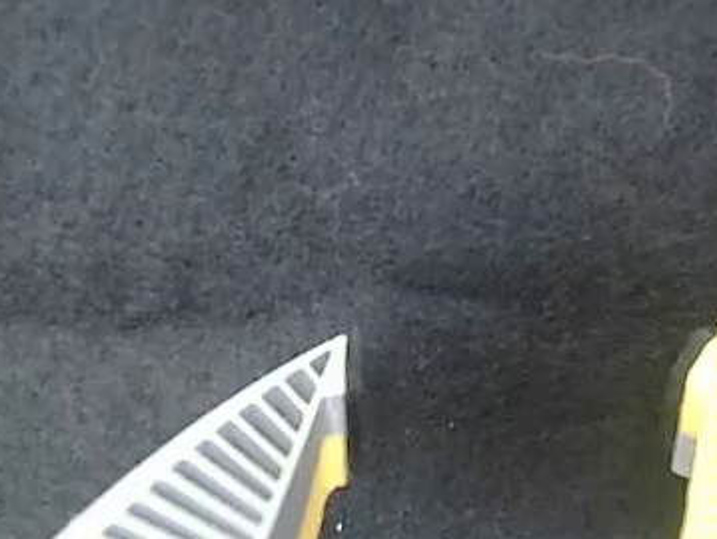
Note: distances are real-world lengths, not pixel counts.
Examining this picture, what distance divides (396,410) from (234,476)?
0.131 ft

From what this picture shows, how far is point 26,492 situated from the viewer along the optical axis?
0.483 feet

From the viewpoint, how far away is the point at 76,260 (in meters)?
0.132

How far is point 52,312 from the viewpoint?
13.6 cm

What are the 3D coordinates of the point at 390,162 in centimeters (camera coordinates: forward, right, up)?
(12.1, 0.4, 1.4)

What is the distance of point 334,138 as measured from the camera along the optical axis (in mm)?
121

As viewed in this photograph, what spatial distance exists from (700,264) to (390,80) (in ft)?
0.159

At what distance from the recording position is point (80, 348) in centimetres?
13.8

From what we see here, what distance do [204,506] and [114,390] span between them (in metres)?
0.049

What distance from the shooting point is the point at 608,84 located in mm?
114

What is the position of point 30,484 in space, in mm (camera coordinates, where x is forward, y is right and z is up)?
(147, -51, -33)

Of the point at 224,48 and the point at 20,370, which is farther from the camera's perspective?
the point at 20,370

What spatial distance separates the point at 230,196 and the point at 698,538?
0.238 ft

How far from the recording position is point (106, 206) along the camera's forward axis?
0.129 meters

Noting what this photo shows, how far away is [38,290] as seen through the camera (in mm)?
135

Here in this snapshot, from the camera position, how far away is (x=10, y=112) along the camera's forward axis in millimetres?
125

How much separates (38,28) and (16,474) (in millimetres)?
69

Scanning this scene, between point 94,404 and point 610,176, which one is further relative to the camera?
point 94,404

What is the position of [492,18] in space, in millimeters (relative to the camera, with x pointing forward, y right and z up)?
(113, 17, 32)

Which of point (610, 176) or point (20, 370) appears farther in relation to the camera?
point (20, 370)
